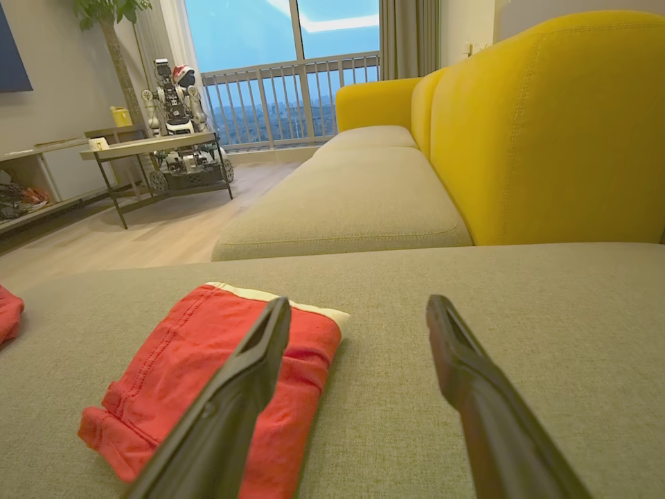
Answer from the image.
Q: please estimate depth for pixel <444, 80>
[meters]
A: 1.239
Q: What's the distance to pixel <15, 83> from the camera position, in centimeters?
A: 242.3
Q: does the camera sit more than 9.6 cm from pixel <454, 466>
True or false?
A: True.
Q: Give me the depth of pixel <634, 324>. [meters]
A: 0.280
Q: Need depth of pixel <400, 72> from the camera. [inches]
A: 136.6
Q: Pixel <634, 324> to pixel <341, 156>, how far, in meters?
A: 1.311
